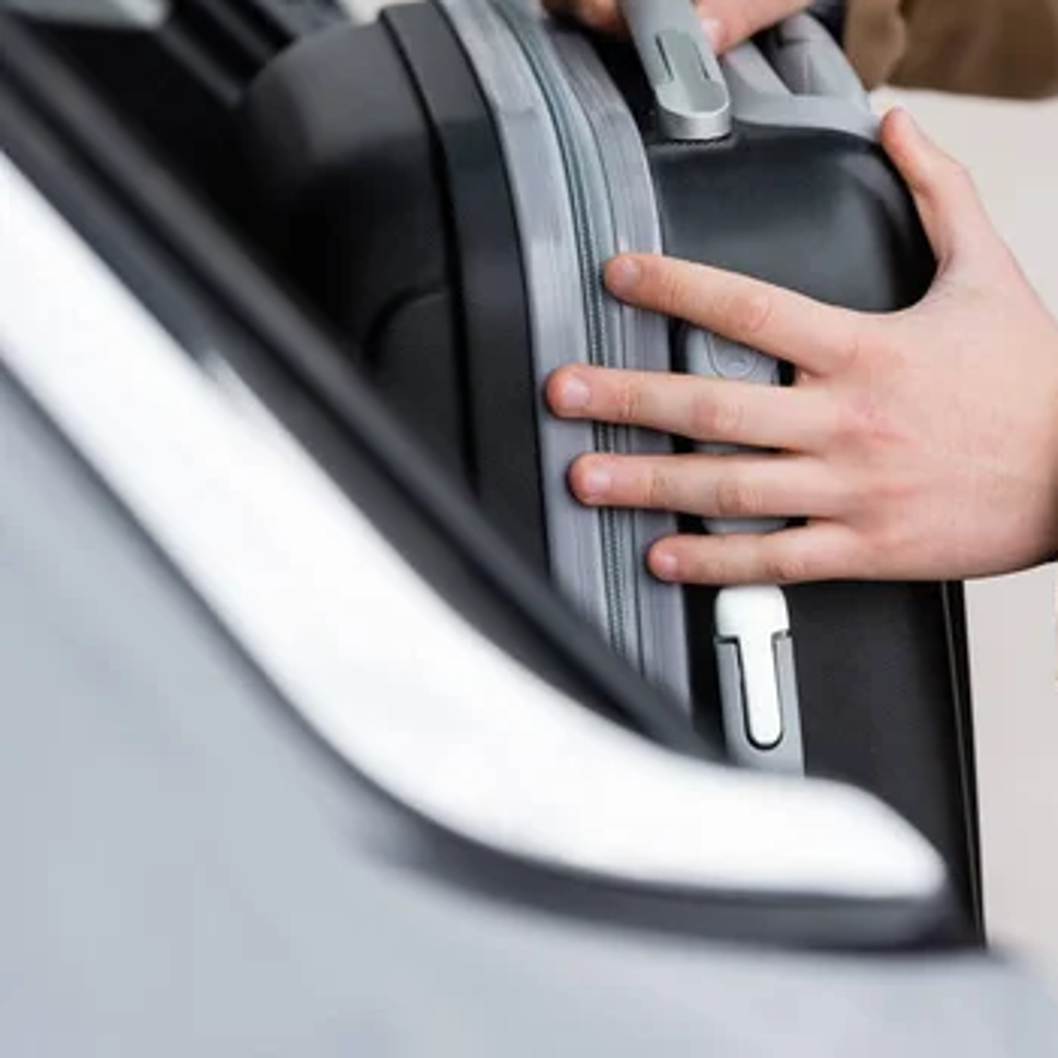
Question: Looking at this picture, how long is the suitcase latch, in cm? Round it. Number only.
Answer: 6

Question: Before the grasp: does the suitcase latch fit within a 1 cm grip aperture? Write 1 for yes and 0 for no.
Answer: 0

